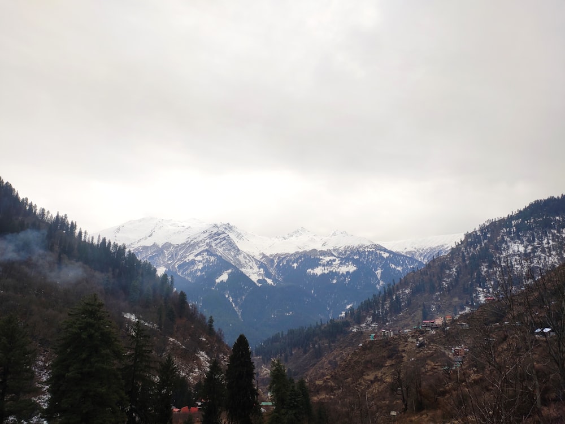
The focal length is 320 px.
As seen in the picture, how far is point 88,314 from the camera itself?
2512 cm

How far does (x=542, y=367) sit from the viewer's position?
29.4m

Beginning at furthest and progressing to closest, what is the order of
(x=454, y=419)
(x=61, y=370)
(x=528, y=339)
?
(x=454, y=419), (x=61, y=370), (x=528, y=339)

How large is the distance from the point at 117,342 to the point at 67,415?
216 inches

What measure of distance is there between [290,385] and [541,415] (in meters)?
46.8

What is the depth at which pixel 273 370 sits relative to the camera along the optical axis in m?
48.3

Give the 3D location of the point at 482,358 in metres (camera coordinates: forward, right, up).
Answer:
(11.16, 7.01, -5.15)

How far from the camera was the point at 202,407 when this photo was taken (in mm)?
51281

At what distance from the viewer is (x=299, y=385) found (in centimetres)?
5769

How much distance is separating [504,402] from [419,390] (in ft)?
147

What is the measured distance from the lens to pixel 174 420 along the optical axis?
61.8m

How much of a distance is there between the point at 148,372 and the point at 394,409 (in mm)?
45930

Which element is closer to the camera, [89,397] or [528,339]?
[528,339]

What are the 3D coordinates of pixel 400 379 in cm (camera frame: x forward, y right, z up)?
(4991, 1849, -2629)

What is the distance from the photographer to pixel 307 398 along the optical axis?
2283 inches

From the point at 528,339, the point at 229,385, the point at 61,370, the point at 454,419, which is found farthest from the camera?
the point at 229,385

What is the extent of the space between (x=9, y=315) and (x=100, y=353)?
8156 millimetres

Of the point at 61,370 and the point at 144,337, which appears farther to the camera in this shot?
the point at 144,337

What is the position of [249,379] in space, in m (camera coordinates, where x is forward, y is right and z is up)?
(43.22, -4.49, -22.69)

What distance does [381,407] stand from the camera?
60.2 meters

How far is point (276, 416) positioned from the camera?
147 ft

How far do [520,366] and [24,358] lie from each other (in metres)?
31.8

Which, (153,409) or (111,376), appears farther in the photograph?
(153,409)
